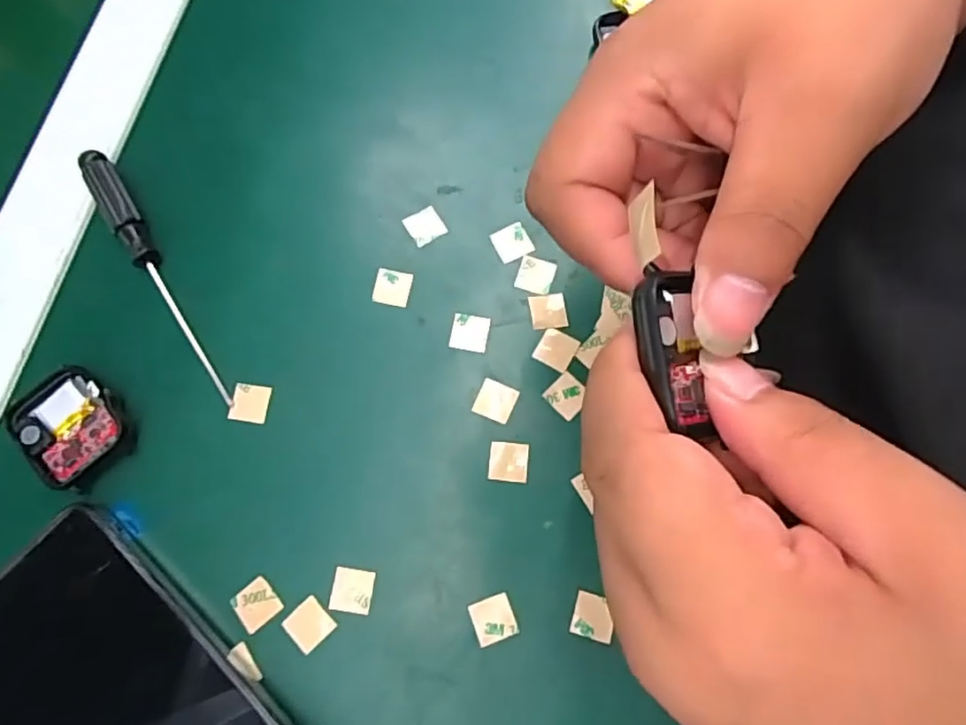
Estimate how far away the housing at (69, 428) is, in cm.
24.9
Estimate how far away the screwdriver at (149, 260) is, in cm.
26.6
